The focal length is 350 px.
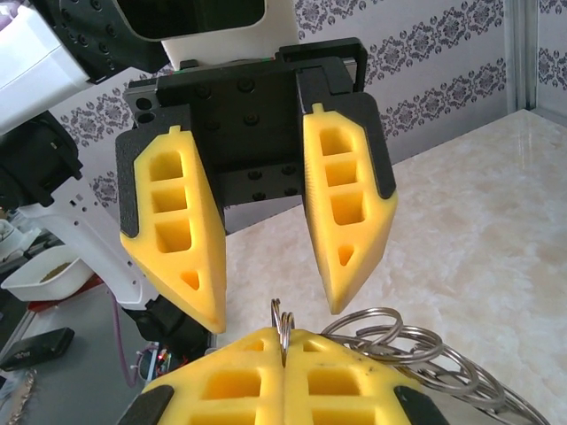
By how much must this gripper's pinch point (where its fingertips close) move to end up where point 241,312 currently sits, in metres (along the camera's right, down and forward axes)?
(-0.074, 0.132, 0.510)

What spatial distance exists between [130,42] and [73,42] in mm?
49

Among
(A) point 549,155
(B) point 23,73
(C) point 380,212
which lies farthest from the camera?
(A) point 549,155

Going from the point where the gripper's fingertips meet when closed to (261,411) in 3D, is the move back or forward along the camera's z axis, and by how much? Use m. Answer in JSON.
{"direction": "back", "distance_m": 0.037}

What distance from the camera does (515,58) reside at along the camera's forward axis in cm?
69.6

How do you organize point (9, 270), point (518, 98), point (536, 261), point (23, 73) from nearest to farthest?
point (23, 73)
point (536, 261)
point (518, 98)
point (9, 270)

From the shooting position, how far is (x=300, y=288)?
59.0 centimetres

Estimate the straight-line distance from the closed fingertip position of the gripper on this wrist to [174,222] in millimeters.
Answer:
51

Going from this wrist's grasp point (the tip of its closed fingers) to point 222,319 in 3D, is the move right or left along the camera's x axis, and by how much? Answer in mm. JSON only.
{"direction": "left", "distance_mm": 19}

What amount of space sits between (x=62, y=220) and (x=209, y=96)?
1.139 feet

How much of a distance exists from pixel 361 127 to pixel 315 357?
0.256 feet

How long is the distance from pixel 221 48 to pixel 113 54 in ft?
0.289

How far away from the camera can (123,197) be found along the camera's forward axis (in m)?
0.112

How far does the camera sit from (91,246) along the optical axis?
42.5cm

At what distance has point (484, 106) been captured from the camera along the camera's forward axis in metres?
0.759

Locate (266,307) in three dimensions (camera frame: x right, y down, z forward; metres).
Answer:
(-0.030, 0.155, 0.589)

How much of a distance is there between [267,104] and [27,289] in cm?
93.3

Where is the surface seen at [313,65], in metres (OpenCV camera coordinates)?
(0.011, -0.058, 0.134)

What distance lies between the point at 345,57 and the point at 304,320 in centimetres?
45.4

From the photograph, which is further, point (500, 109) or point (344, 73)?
point (500, 109)

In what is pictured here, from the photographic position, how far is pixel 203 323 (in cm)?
10.7

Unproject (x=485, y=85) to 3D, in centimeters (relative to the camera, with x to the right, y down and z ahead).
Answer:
(42.9, -27.8, 73.3)

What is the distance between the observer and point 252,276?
2.172ft

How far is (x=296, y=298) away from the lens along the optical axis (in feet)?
1.892

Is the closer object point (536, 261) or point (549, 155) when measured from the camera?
point (536, 261)

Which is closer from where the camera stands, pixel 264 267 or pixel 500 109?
pixel 264 267

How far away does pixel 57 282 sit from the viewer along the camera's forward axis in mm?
805
